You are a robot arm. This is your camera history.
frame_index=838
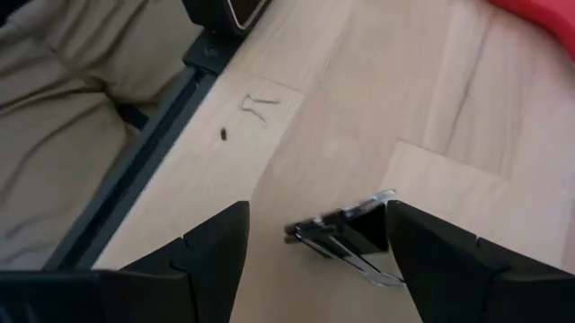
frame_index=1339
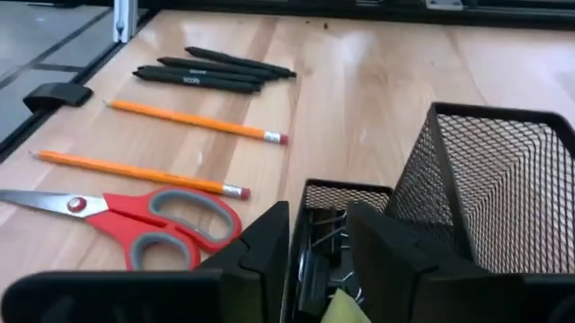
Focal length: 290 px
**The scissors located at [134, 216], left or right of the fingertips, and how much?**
Close to 11.4 centimeters to the left.

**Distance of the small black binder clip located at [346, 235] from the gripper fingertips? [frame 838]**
1.4 centimeters, roughly.

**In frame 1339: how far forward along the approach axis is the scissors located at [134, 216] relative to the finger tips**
7.1 centimeters in the pointing direction.

